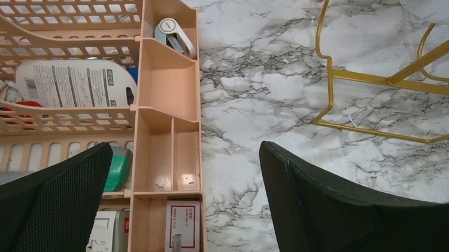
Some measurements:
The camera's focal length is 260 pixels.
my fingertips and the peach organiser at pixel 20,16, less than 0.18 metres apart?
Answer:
No
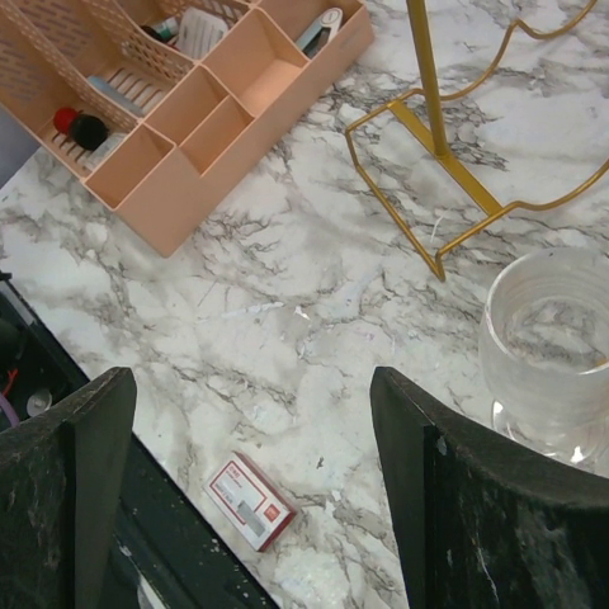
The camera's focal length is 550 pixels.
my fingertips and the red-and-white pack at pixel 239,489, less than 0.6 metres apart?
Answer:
Yes
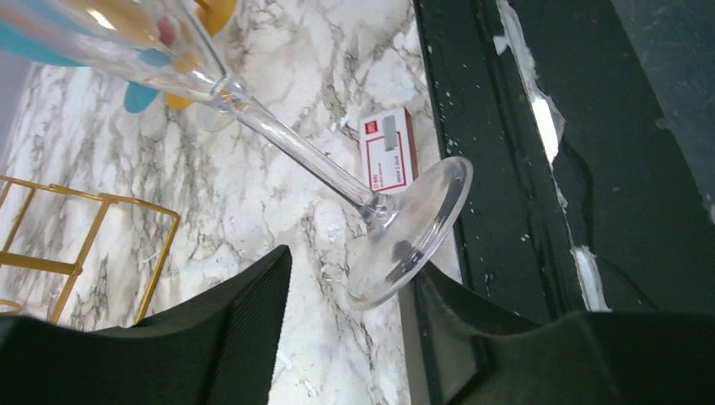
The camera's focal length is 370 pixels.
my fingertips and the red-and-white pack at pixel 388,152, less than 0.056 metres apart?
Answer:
No
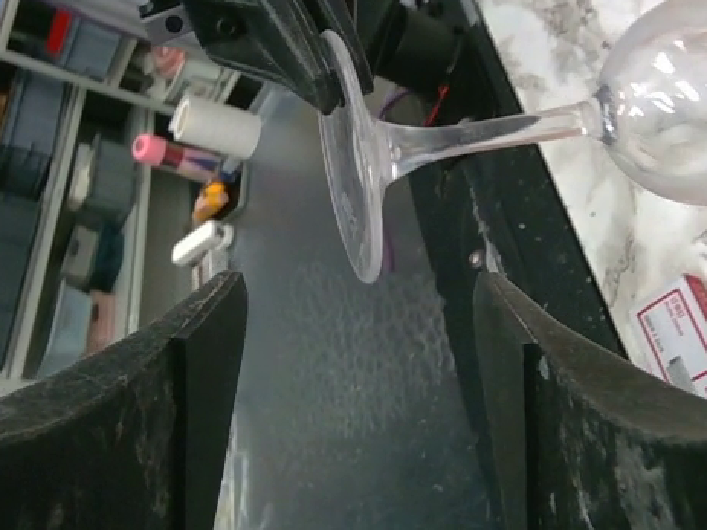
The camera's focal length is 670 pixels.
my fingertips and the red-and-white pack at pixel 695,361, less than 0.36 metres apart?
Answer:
Yes
